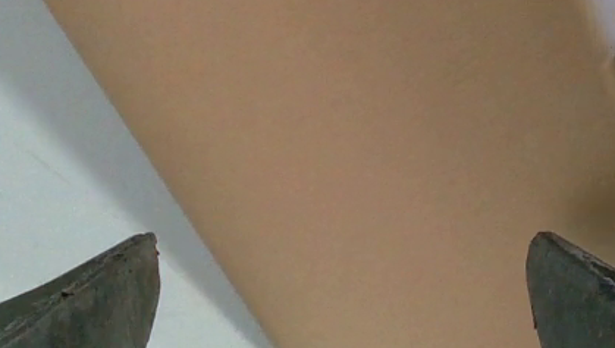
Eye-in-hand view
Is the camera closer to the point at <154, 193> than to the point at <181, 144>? no
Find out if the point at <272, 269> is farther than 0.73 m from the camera no
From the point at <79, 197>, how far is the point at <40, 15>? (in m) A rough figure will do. 0.10 m
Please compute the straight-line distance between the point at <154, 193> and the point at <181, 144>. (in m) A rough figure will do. 0.07 m
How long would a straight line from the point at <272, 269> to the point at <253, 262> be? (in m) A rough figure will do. 0.02 m
